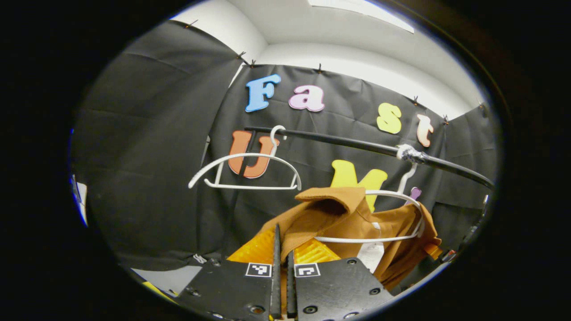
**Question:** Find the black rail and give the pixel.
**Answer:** (357, 145)

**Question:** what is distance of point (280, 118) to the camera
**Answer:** 844 millimetres

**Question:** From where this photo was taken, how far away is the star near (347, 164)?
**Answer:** star not found

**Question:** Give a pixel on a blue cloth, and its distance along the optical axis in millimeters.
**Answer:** not visible

